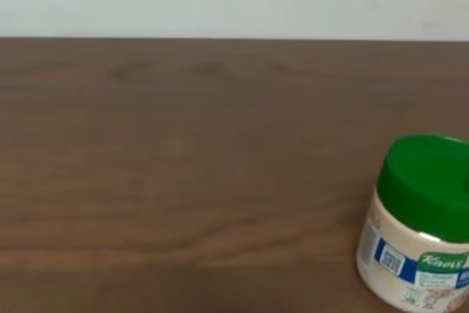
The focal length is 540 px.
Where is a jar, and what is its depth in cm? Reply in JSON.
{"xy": [445, 188], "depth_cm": 26.2}
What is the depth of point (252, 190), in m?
0.39
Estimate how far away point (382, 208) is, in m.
0.29
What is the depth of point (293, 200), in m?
0.39
